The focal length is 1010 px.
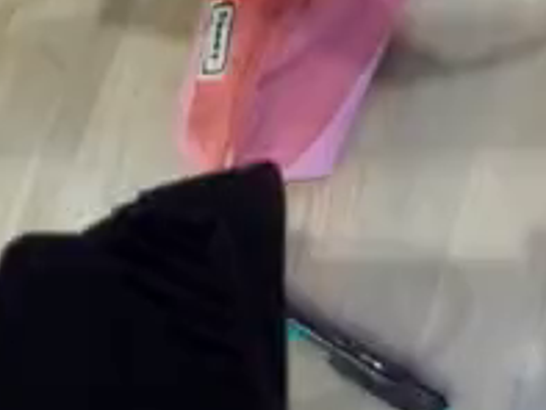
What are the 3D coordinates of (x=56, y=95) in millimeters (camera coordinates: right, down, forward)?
(-106, -54, 495)

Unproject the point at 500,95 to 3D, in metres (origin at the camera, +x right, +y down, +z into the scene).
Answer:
(0.109, -0.052, 0.478)

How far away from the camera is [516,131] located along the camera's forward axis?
0.47 metres

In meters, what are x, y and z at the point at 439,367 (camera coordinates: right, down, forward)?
(0.075, 0.072, 0.463)

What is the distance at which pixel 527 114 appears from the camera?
1.560 ft

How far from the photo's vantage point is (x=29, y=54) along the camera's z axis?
50.0 cm

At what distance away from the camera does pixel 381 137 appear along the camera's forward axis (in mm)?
480

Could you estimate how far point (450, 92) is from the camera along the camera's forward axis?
18.90 inches

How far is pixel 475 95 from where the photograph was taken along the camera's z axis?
0.48m

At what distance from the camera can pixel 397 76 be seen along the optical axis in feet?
1.58

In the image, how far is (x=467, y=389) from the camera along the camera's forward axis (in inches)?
18.13

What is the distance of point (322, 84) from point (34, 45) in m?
0.16

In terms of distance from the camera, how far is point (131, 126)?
0.49m
